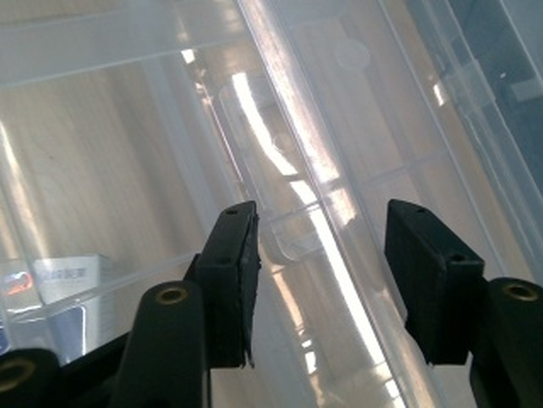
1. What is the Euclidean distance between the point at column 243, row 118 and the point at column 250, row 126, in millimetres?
It comes to 8 mm.
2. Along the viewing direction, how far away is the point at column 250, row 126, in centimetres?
25.8 cm.
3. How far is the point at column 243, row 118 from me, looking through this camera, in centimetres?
Roughly 25.9 cm from the viewpoint.
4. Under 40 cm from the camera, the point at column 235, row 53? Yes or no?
Yes
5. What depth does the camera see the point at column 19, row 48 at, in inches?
Close to 9.9 in.
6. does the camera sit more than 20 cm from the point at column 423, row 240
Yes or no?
No
